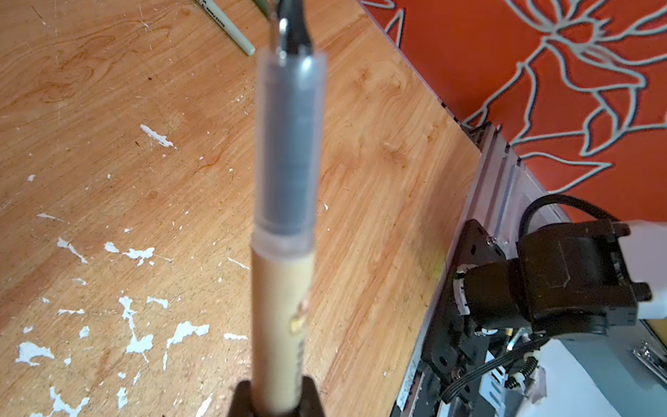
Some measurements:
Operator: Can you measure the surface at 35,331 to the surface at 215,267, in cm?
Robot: 12.0 centimeters
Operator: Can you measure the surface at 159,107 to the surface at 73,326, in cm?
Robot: 16.7 centimeters
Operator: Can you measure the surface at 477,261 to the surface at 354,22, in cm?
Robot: 32.6 centimeters
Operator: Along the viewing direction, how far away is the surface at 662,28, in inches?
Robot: 19.8 inches
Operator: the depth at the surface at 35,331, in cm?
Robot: 19.1 centimeters
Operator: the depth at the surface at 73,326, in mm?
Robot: 203 millimeters
